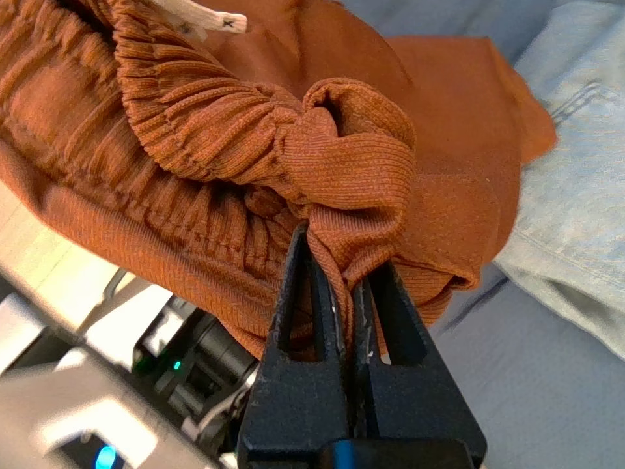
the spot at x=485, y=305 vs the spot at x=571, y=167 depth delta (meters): 0.10
